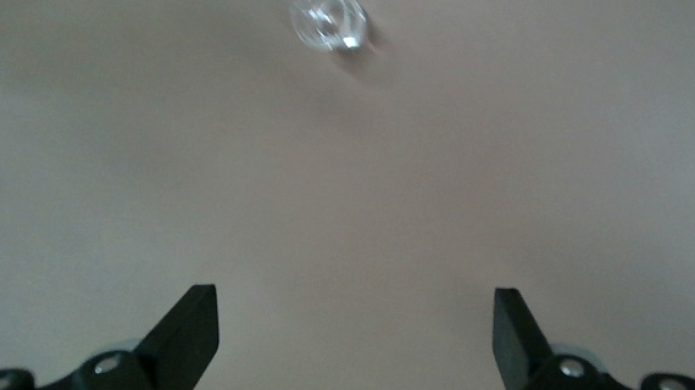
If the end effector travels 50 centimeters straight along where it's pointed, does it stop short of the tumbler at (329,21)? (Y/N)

N

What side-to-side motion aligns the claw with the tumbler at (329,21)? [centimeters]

left 4.3 centimeters

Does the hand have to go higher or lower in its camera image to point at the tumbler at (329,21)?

up

